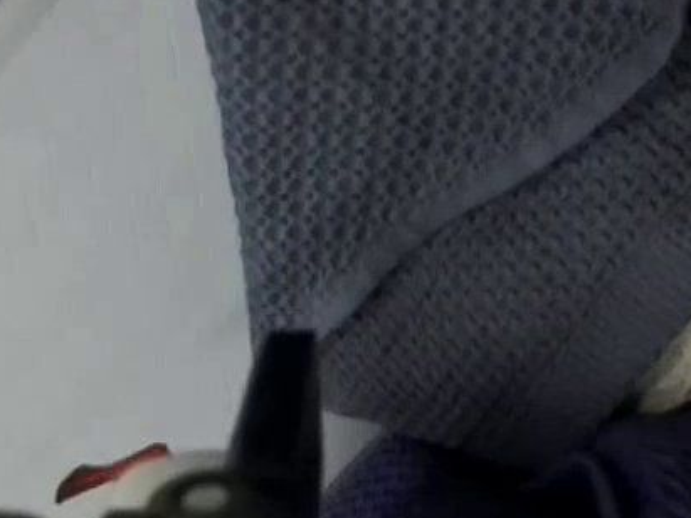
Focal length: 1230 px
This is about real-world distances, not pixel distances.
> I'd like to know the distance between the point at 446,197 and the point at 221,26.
About 2.5 inches.
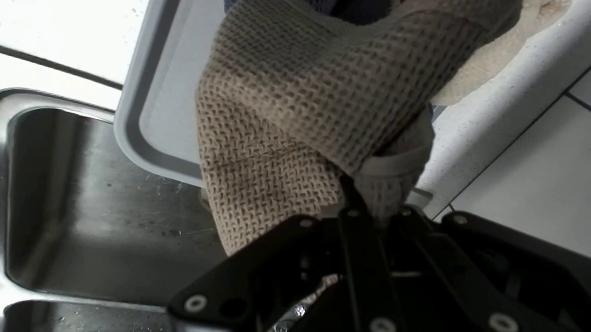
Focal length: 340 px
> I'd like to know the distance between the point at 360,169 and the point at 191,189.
About 20.0 inches.
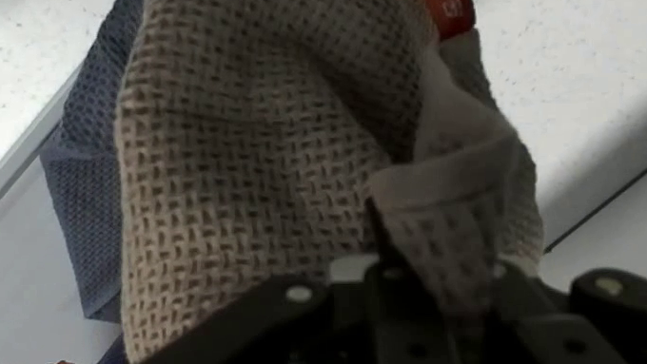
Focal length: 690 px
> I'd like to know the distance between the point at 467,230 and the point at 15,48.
About 13.4 inches.
